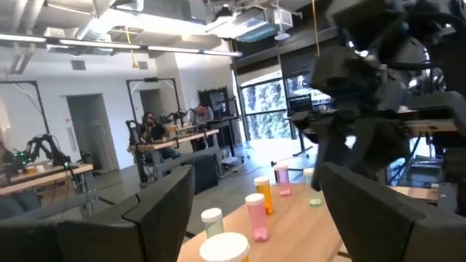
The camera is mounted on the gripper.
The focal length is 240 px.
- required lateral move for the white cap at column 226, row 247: left
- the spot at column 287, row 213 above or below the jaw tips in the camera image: below
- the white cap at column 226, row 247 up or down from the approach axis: down
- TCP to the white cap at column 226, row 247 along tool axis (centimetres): 7
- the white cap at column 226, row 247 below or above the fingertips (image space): below
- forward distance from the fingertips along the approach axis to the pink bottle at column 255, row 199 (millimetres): 183
